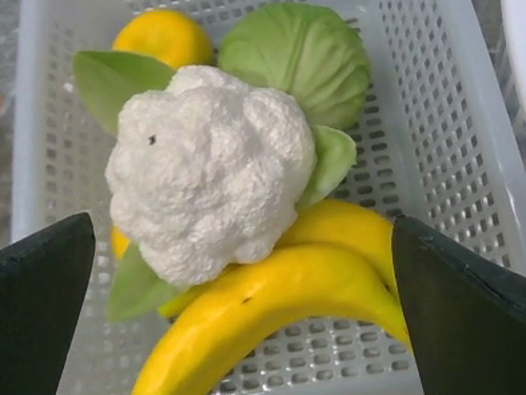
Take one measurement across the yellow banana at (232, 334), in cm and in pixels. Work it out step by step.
True size ≈ 13.7 cm
Edges: (144, 366), (382, 281)
Apparent size = √((382 - 144)² + (366 - 281)²) = 253 px
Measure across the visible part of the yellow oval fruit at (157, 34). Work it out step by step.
True size ≈ 5.8 cm
Edges: (127, 25), (212, 51)
Apparent size = √((212 - 127)² + (51 - 25)²) = 89 px
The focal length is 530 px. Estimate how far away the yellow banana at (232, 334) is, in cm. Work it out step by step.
Depth = focal length × true size / apparent size = 530 × 13.7 / 253 = 28.7 cm
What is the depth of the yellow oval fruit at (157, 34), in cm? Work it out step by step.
Depth = focal length × true size / apparent size = 530 × 5.8 / 89 = 34.5 cm
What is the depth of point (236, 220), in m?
0.260
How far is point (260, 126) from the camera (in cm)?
26.6
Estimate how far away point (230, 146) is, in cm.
25.3
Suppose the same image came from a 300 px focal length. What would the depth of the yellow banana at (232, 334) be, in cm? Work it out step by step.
Depth = focal length × true size / apparent size = 300 × 13.7 / 253 = 16.2 cm
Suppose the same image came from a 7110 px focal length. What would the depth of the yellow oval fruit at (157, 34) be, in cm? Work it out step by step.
Depth = focal length × true size / apparent size = 7110 × 5.8 / 89 = 463.3 cm
